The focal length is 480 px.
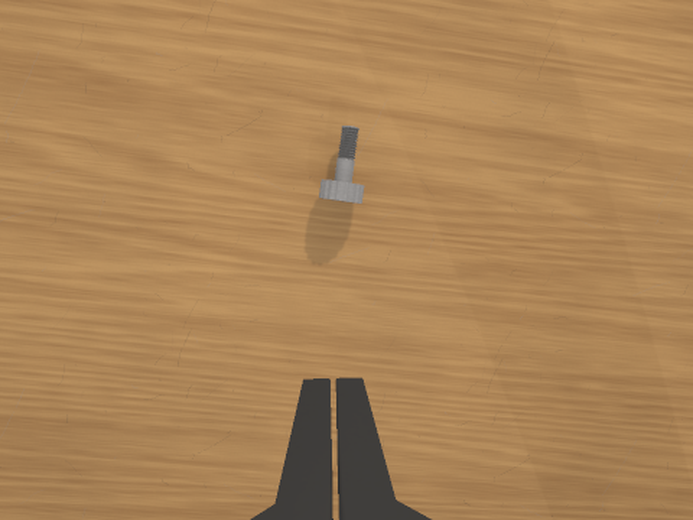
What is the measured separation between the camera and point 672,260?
237 millimetres

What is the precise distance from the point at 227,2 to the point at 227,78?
0.105ft

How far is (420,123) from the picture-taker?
0.22 metres

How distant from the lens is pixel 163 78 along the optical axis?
0.682ft

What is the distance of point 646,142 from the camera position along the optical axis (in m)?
0.23

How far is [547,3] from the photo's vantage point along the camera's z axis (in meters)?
0.22

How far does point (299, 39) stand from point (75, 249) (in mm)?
137

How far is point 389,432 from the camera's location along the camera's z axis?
0.776 ft

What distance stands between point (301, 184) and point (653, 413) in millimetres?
213

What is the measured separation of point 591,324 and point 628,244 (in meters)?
0.04

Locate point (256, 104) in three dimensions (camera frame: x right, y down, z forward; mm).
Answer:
(-40, -69, 212)

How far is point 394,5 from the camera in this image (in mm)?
212

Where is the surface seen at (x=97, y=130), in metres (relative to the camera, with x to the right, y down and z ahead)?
(-0.109, -0.057, 0.208)

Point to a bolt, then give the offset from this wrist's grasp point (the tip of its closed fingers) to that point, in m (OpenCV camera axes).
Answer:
[344,171], offset (0.001, -0.070, 0.115)

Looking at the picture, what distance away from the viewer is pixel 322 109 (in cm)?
21.5
